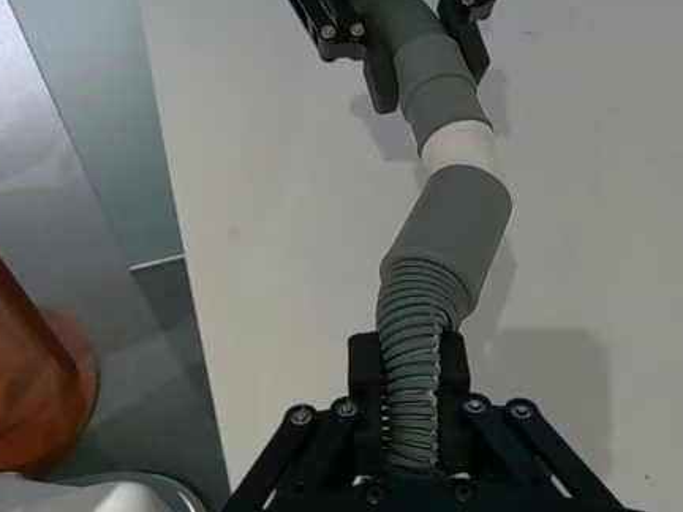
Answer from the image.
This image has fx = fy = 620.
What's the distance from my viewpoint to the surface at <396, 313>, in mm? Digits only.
158
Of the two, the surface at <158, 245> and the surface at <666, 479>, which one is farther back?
surface at <158, 245>
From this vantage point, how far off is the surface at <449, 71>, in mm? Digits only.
198
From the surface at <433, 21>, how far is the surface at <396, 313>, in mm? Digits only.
113
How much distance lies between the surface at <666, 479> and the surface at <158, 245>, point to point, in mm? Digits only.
971
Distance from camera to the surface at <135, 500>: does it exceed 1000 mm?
no
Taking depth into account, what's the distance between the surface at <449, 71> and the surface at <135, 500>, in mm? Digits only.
507
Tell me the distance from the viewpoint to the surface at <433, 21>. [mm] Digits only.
215
